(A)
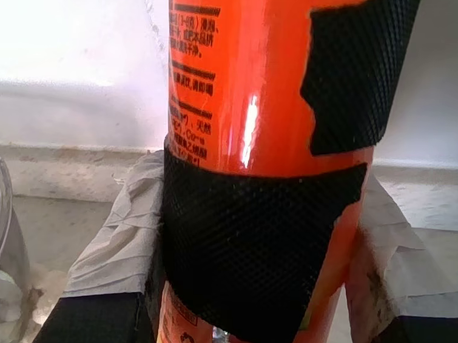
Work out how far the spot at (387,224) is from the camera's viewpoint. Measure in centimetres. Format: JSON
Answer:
{"answer_cm": 10.8}
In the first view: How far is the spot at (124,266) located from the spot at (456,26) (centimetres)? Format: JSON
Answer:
{"answer_cm": 18.4}
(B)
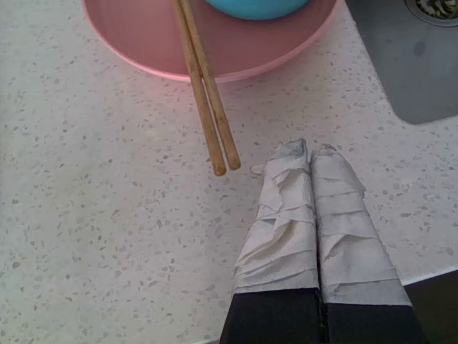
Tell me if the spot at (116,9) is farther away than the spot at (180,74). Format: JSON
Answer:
{"answer": true}
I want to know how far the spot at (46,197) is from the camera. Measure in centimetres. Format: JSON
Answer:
{"answer_cm": 28.5}
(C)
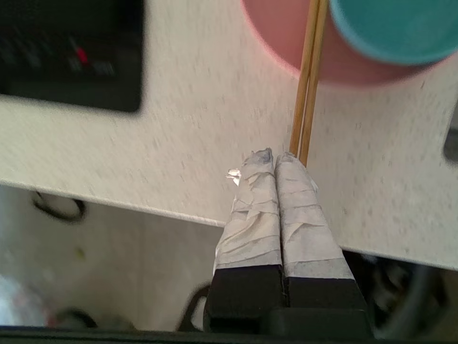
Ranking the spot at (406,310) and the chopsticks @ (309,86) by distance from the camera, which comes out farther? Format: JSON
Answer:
{"answer": "spot at (406,310)"}
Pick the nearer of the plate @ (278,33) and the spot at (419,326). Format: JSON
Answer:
{"answer": "plate @ (278,33)"}
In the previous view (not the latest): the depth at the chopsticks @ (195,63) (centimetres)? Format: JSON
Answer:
{"answer_cm": 26.7}
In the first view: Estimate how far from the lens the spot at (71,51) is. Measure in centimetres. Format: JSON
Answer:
{"answer_cm": 22.9}
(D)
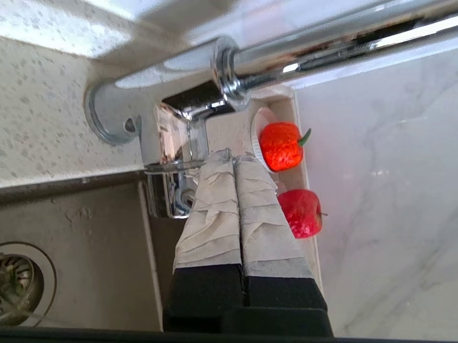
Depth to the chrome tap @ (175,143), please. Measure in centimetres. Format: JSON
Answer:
{"answer_cm": 21.1}
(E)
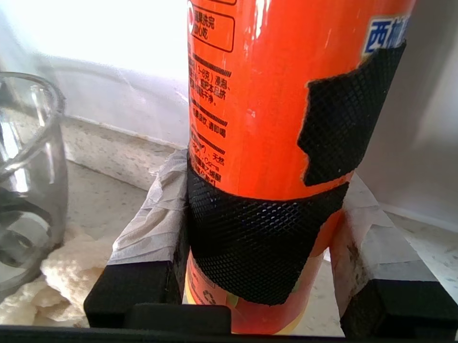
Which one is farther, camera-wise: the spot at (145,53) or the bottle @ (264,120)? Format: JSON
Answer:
{"answer": "spot at (145,53)"}
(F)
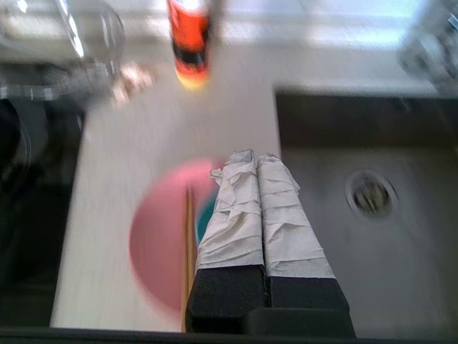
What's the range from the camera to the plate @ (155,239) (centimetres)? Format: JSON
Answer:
{"answer_cm": 38.9}
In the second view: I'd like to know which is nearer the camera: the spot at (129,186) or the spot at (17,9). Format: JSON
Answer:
{"answer": "spot at (129,186)"}
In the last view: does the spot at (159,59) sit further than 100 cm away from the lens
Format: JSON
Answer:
{"answer": false}
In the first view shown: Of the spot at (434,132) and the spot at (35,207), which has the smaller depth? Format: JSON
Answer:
{"answer": "spot at (434,132)"}
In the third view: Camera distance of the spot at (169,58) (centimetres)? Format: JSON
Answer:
{"answer_cm": 30.8}
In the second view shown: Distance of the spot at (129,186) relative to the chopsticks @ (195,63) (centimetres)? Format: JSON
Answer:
{"answer_cm": 9.4}
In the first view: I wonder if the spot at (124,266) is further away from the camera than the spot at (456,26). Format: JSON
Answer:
{"answer": false}
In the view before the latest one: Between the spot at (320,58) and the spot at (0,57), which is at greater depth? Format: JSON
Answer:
{"answer": "spot at (0,57)"}
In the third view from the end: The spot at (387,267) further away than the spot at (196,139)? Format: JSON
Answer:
{"answer": true}
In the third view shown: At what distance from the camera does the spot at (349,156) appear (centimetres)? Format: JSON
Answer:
{"answer_cm": 29.0}
